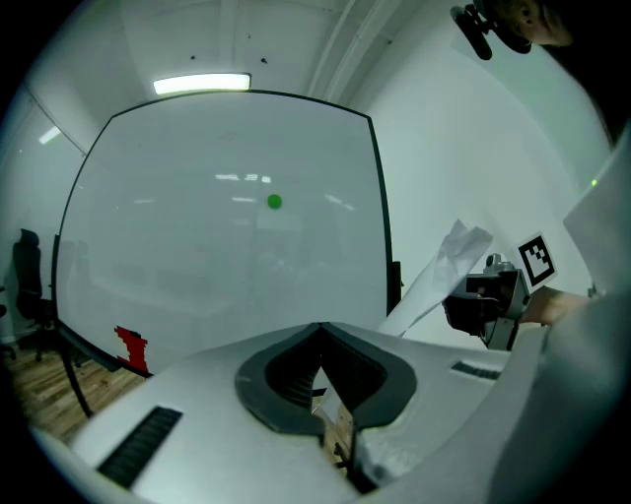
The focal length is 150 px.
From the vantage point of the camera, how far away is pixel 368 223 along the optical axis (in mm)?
372

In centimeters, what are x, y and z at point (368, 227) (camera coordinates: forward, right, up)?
(37.0, 13.4, 5.9)

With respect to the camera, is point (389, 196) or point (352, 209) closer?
point (352, 209)

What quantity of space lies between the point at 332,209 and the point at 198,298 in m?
0.35

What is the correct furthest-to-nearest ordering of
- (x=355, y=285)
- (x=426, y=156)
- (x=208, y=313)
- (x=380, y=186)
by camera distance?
(x=426, y=156) > (x=380, y=186) > (x=355, y=285) > (x=208, y=313)

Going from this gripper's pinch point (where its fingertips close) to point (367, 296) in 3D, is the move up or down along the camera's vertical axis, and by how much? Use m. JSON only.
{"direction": "down", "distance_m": 0.058}

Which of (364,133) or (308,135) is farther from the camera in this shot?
(364,133)

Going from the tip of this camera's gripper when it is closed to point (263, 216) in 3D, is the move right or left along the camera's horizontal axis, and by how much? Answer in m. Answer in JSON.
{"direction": "left", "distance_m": 0.121}

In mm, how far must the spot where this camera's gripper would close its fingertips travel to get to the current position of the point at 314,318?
208

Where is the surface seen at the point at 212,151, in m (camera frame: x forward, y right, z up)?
(0.292, -0.265, 0.256)

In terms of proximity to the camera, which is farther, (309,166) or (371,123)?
(371,123)

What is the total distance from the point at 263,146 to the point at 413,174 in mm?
797

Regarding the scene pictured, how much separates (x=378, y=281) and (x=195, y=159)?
1.829ft

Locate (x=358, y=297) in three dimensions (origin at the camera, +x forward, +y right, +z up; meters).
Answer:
(0.333, 0.099, -0.111)

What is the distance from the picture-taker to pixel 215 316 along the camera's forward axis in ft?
0.81

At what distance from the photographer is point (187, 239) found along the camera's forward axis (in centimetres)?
25.6

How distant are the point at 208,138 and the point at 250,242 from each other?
1.084ft

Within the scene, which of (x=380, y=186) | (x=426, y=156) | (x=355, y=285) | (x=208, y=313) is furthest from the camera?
(x=426, y=156)

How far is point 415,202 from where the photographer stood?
0.69 meters

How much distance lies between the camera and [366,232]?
36.6 centimetres

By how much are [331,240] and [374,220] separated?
5.49 inches

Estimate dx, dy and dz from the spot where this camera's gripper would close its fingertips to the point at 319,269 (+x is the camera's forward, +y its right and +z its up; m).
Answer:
(0.208, 0.000, 0.013)

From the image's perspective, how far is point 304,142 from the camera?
0.36m

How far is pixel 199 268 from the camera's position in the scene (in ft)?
0.84

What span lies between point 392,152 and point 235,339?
3.959 ft

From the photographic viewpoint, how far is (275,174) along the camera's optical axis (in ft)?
1.07

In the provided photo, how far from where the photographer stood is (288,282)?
0.30m
